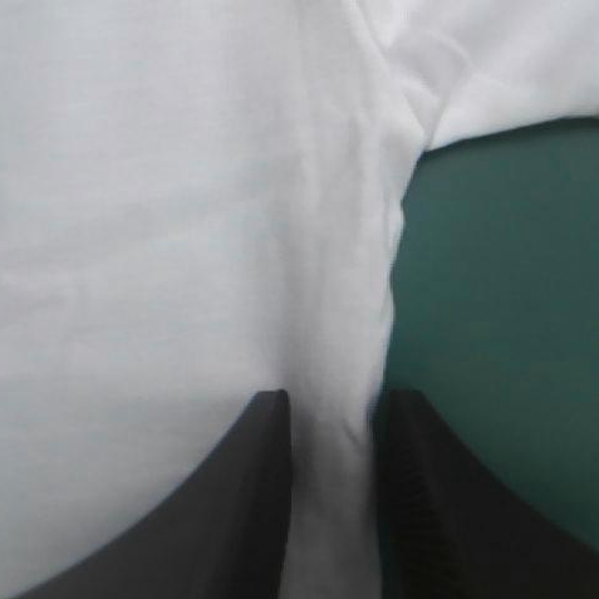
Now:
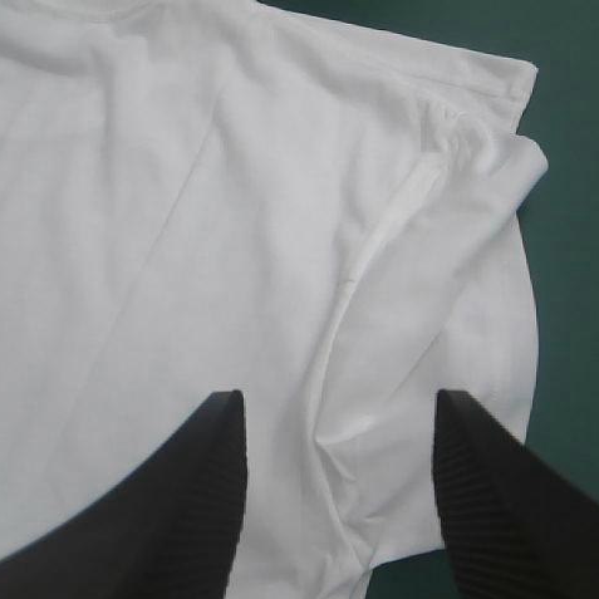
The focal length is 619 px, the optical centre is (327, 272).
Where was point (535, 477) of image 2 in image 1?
on the gripper
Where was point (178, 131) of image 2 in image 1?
out of view
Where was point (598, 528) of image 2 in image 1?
on the gripper
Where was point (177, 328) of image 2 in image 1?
out of view
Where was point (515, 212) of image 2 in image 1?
out of view
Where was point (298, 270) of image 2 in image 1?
out of view
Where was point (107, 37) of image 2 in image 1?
out of view
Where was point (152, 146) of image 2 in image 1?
out of view
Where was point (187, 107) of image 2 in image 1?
out of view
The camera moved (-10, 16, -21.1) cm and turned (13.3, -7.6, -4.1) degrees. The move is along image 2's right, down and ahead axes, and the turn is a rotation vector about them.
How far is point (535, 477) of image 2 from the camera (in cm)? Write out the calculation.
In image 1: it moves with the camera, so can't triangulate
Estimated depth ≈ 8.6 cm
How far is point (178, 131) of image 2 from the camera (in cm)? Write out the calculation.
In image 1: out of view, so can't triangulate
Estimated depth ≈ 34.5 cm
